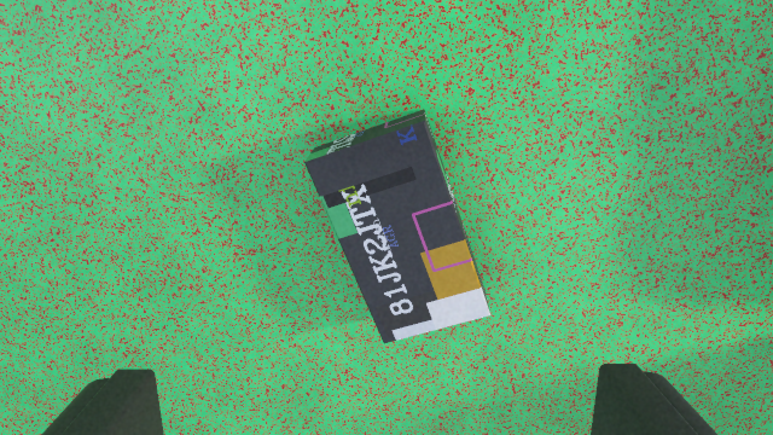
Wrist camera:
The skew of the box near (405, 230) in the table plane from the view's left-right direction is 70°.
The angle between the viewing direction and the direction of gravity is 23°.
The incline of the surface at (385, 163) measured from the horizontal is 0°.
